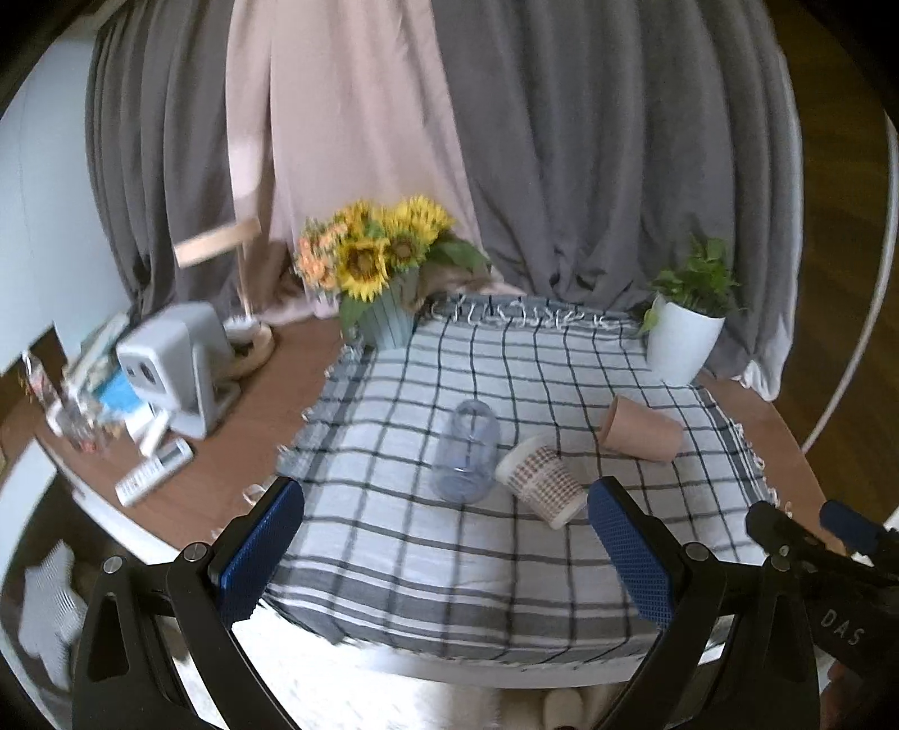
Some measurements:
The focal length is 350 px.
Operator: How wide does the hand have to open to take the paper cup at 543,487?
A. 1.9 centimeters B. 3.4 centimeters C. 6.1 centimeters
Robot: C
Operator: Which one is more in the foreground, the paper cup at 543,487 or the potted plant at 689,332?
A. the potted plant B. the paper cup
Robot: B
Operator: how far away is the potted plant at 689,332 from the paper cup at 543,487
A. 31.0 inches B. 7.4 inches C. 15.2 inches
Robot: C
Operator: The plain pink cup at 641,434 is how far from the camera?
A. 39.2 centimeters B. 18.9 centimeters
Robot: A
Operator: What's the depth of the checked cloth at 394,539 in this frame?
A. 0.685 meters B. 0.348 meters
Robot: B
